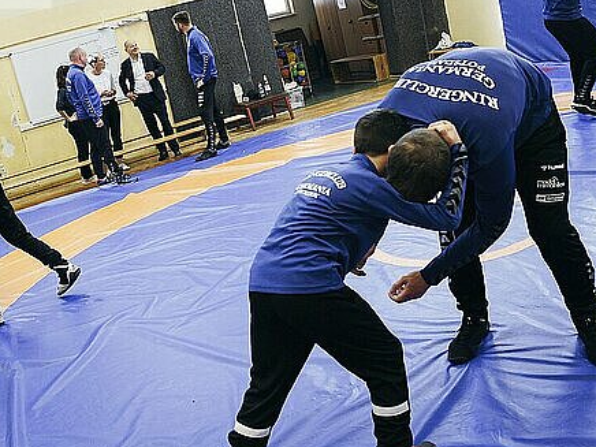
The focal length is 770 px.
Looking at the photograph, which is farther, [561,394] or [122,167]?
[122,167]

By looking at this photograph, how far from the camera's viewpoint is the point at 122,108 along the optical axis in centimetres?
1232

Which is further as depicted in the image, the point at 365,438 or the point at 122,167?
the point at 122,167

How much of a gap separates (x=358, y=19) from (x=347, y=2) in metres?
0.55

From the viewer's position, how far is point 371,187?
2407mm

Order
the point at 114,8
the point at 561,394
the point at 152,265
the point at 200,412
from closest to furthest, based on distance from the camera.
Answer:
the point at 561,394 < the point at 200,412 < the point at 152,265 < the point at 114,8

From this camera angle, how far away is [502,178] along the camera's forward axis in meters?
2.66

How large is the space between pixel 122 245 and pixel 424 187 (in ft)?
15.9

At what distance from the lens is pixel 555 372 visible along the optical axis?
3.11 metres

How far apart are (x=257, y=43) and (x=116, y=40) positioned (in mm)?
2310

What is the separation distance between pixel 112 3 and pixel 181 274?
7803mm

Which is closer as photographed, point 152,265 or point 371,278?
point 371,278

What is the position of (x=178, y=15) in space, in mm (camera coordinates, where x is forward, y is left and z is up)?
(9898, 1551, 2696)

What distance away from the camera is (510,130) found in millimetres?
2623

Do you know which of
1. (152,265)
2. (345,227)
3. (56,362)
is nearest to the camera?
(345,227)

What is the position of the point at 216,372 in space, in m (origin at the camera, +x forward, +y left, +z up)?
(3.87, 0.41, -0.75)

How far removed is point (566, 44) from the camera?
7.01 meters

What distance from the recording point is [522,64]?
2866 mm

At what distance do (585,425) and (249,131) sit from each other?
978 centimetres

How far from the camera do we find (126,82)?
36.6ft

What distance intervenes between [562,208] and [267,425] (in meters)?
1.39

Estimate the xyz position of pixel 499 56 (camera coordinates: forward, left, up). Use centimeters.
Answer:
(277, -71, 59)

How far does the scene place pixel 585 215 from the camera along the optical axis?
15.6 feet
